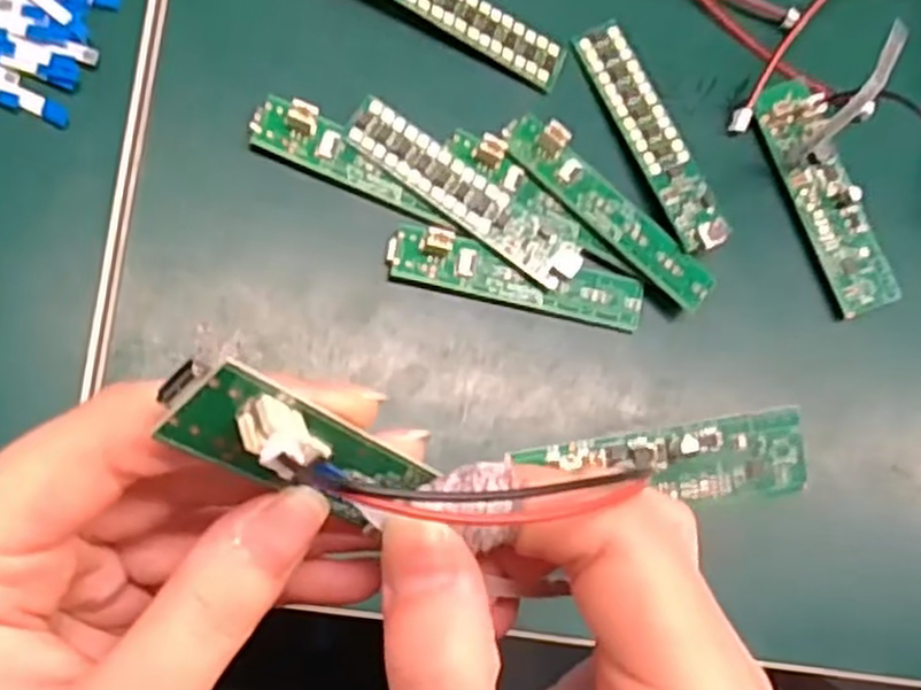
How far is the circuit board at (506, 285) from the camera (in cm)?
27.1
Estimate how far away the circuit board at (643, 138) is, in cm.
27.9
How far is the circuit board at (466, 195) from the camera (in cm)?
26.7
